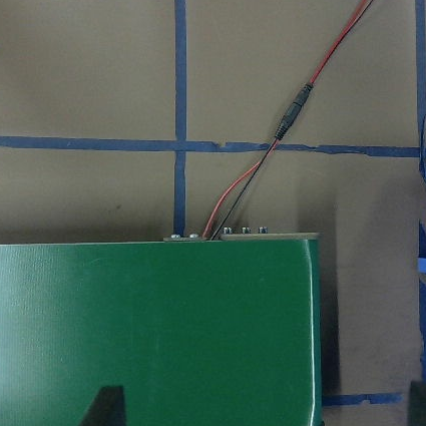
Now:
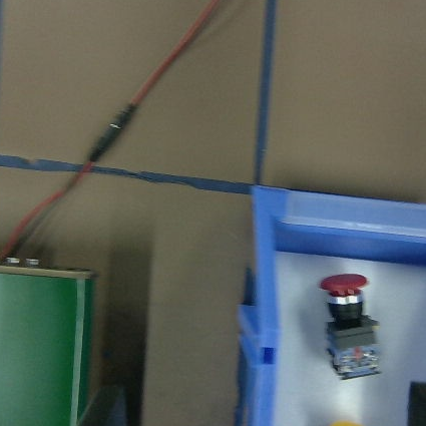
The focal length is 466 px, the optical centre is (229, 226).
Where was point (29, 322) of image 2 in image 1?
[271, 283]
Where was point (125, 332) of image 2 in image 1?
hidden
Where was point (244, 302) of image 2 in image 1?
[419, 256]
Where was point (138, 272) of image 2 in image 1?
[325, 238]
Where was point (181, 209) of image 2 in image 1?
[358, 177]
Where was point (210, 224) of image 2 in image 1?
[385, 188]
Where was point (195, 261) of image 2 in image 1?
[375, 223]
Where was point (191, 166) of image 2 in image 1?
[363, 137]
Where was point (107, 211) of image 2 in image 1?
[293, 185]
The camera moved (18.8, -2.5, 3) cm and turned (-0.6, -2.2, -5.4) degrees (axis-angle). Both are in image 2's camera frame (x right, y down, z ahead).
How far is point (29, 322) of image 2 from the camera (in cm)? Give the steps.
Same point in image 1: (271, 283)
Lens distortion: small
Without the rotation = (271, 283) rotated by (0.6, 2.2, 5.4) degrees = (284, 283)
Shift in x = 284 - 29 = 255 px
Pixels from centre = 284 - 229 = 55 px
Depth = (focal length * move right - pixels from centre * move ahead) / shift = (466 * 18.8 - 55 * 3) / 255 = (8760.8 - 165) / 255 = 8595.8 / 255 = 33.7 cm
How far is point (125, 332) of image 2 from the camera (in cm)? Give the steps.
Same point in image 1: hidden, so can't triangulate
Estimated depth ~ 41.4 cm
